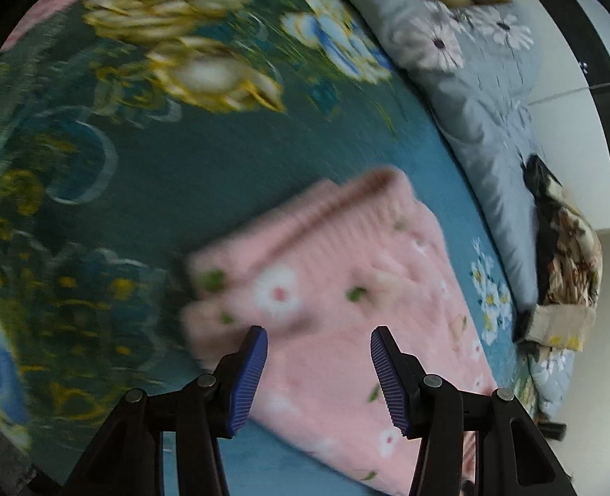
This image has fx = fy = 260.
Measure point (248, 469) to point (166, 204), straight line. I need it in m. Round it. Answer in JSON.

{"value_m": 0.20}

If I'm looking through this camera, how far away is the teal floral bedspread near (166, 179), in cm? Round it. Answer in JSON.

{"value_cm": 14}

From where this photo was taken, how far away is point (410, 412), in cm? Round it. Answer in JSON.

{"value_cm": 6}

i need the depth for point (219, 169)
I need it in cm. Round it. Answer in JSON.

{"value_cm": 16}

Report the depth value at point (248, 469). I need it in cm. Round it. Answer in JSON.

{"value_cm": 14}

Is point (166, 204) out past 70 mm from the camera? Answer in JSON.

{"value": true}

